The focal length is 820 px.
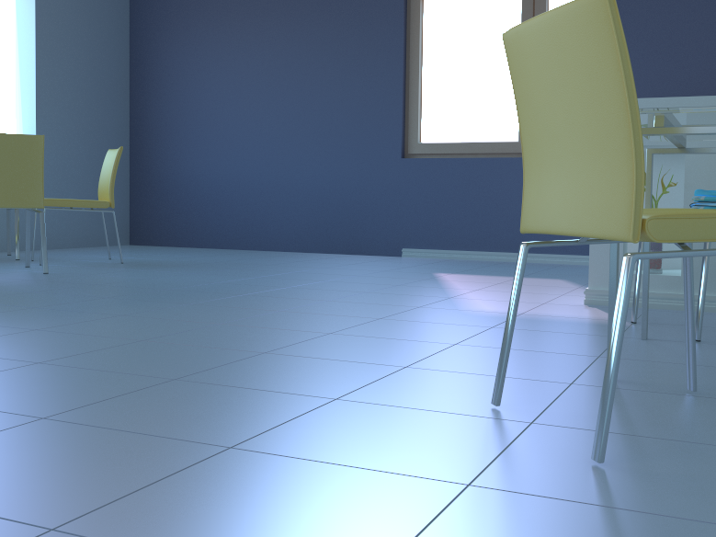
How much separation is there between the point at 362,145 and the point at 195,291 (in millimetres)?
2799

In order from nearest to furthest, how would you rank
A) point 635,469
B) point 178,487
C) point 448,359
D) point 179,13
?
point 178,487
point 635,469
point 448,359
point 179,13

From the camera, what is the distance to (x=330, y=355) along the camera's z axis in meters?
2.06

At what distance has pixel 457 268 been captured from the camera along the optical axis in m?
4.94

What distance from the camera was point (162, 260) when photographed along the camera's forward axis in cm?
525

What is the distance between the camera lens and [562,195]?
134 cm

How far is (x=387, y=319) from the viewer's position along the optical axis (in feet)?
8.87

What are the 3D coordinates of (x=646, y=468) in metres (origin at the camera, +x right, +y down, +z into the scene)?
(0.42, 0.29, 1.19)

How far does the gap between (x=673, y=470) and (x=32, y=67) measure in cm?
588

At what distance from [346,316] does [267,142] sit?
381cm

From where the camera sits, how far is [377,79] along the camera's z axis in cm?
590

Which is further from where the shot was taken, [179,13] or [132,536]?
[179,13]

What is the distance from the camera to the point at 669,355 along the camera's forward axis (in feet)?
6.86

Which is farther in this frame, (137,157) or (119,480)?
(137,157)

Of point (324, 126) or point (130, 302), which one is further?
point (324, 126)

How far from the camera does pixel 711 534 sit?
3.10ft

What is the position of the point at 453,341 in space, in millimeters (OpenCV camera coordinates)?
(268, 205, 2280)

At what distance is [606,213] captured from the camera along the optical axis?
4.04ft

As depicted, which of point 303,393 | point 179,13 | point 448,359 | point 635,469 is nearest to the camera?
point 635,469

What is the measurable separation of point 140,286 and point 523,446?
2.68 m

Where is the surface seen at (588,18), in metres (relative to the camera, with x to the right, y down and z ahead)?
(0.34, -0.37, 1.19)

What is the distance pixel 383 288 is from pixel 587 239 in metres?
2.20

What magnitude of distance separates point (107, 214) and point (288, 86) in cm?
185
